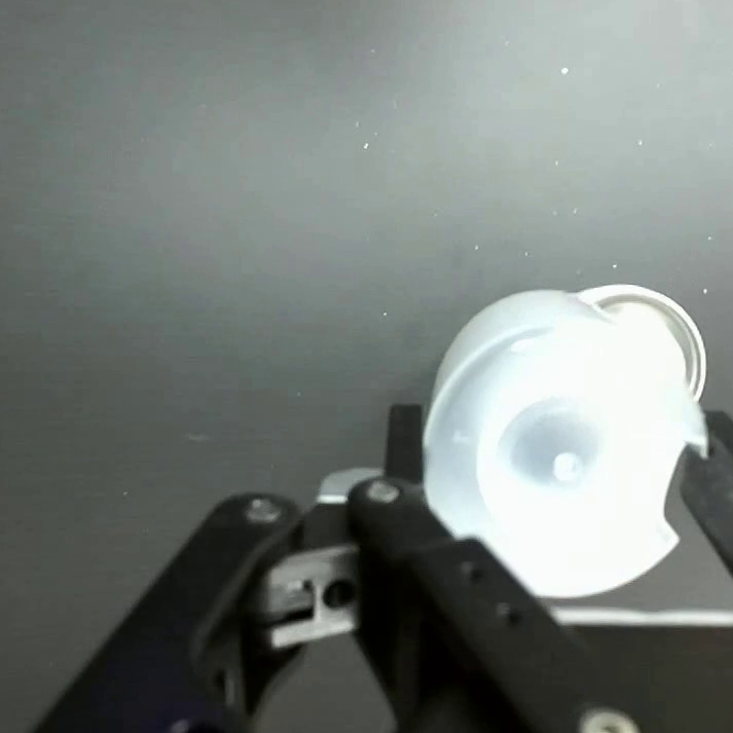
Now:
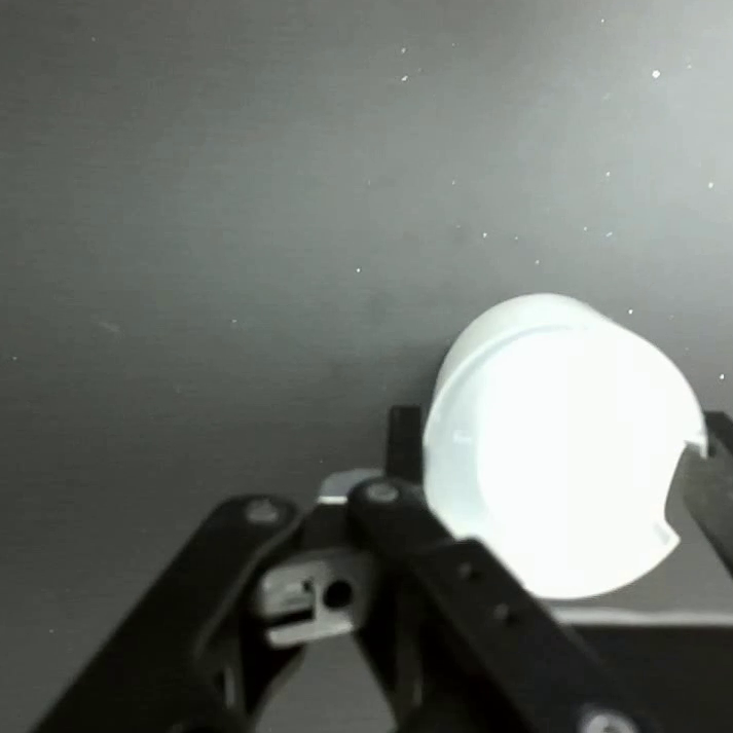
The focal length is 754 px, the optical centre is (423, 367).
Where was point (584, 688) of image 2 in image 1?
on the gripper
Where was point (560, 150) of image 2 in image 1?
[511, 159]
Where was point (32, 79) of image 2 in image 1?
[58, 258]
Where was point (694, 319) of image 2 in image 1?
[666, 253]
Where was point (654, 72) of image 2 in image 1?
[562, 70]
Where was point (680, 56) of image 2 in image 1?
[577, 50]
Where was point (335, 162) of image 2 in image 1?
[334, 235]
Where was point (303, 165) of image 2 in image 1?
[309, 246]
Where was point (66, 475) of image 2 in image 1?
hidden
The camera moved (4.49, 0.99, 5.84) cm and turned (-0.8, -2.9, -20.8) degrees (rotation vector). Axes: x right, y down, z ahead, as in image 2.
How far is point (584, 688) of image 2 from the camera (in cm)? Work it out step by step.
In image 1: it moves with the camera, so can't triangulate
Depth ≈ 7.4 cm
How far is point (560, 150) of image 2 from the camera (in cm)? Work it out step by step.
In image 1: (511, 159)
Lens distortion: small
With the camera's turn undone = (511, 159) rotated by (0.8, 2.9, 20.8) degrees = (621, 198)
Parallax in x = 621 - 560 = 61 px
Pixels from centre = 621 - 423 = 198 px
Depth = (focal length · move right - pixels from centre · move ahead) / parallax = (754 · 4.49 - 198 · 5.84) / 61 = (3385.46 - 1156.32) / 61 = 2229.14 / 61 = 36.5 cm
